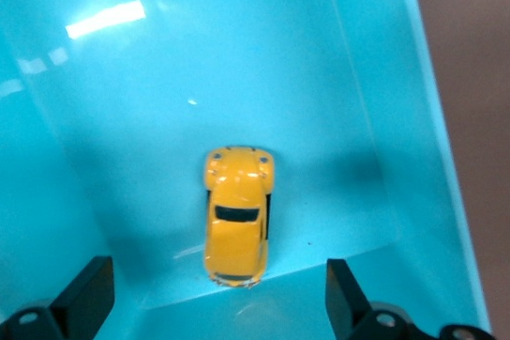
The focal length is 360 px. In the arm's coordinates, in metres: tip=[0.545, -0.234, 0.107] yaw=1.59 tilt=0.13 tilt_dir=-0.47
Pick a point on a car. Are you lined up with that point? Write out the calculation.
Car: at (239, 173)
Going straight down, the gripper lands at: (236, 199)
Offset right in the picture ≈ 0.002 m
Offset up in the picture ≈ 0.015 m
Picture right, in the arm's axes = (cos(yaw), sin(yaw)) = (cos(1.59), sin(1.59)) = (-0.019, 1.000)
Picture up, in the arm's axes = (-sin(yaw), cos(yaw)) = (-1.000, -0.019)
Move = offset right × picture right + offset up × picture up = 0.002 × (-0.019, 1.000) + 0.015 × (-1.000, -0.019) = (-0.015, 0.002) m
Target = tip + move = (0.545, -0.234) + (-0.015, 0.002) = (0.530, -0.232) m
Distance to move = √((-0.015)² + 0.002²) = 0.015 m
Lined up (within 0.02 m)? 0.015 < 0.02, so yes
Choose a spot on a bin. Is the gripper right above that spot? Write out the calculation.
Bin: at (123, 43)
Going straight down, the gripper lands at: (236, 199)
Offset right in the picture ≈ -0.076 m
Offset up in the picture ≈ 0.100 m
Picture right, in the arm's axes = (cos(yaw), sin(yaw)) = (cos(1.59), sin(1.59)) = (-0.019, 1.000)
Picture up, in the arm's axes = (-sin(yaw), cos(yaw)) = (-1.000, -0.019)
Move = offset right × picture right + offset up × picture up = -0.076 × (-0.019, 1.000) + 0.100 × (-1.000, -0.019) = (-0.099, -0.078) m
Target = tip + move = (0.545, -0.234) + (-0.099, -0.078) = (0.446, -0.312) m
Distance to move = √((-0.099)² + (-0.078)²) = 0.126 m
Lined up (within 0.02 m)? 0.126 ≥ 0.02, so no
